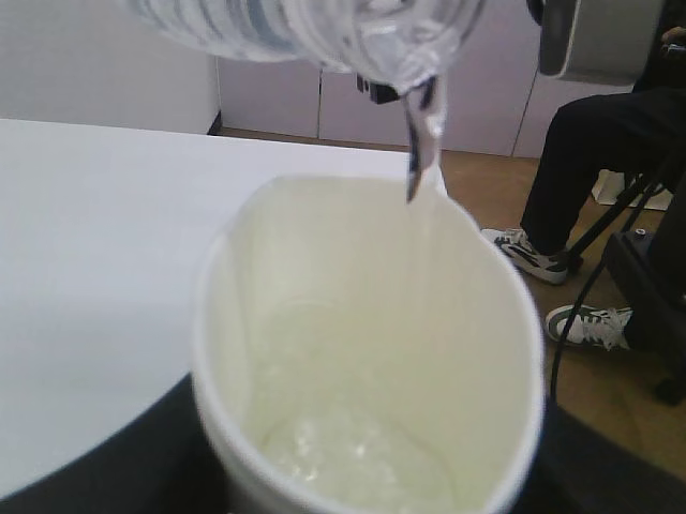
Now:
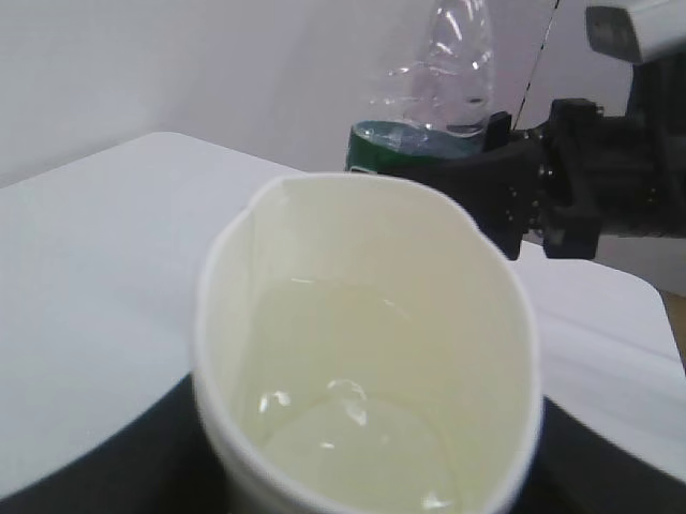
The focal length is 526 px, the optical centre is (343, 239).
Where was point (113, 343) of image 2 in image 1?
out of view
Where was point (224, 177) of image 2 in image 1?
out of view
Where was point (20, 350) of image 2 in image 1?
out of view
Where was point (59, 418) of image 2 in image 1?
out of view
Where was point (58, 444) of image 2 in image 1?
out of view
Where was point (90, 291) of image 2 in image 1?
out of view
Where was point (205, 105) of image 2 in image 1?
out of view
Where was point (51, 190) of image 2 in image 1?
out of view
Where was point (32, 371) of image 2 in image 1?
out of view
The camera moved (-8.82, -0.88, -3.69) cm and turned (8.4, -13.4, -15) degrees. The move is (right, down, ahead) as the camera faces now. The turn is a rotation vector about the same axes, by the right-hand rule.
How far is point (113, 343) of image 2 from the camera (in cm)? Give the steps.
In image 1: out of view, so can't triangulate
Depth by eye ≈ 32.2 cm
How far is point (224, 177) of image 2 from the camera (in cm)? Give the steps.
In image 1: out of view, so can't triangulate
Depth by eye ≈ 54.9 cm
